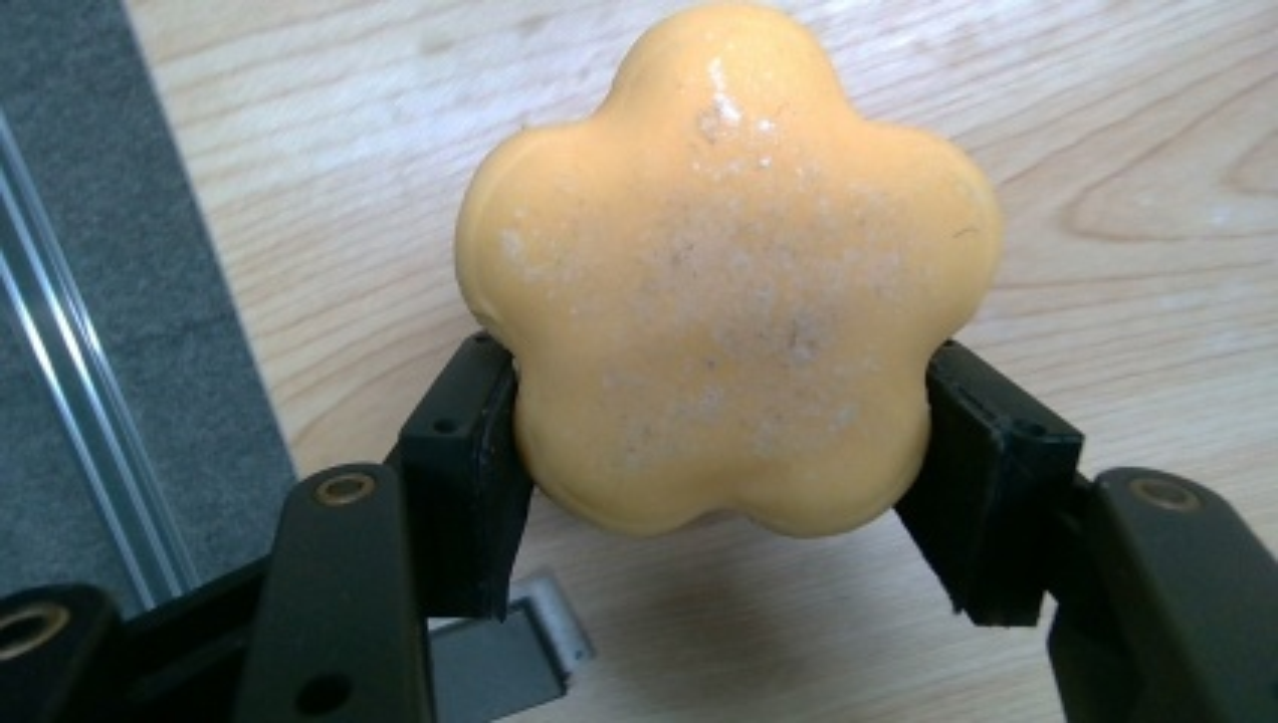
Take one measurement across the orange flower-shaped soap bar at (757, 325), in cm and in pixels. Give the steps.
Physical span ≈ 6.2 cm
Endpoints: (515, 135), (921, 454)
Apparent span = √((921 − 515)² + (454 − 135)²) = 516 px
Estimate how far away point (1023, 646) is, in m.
0.123
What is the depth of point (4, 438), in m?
0.816
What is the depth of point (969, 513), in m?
0.077
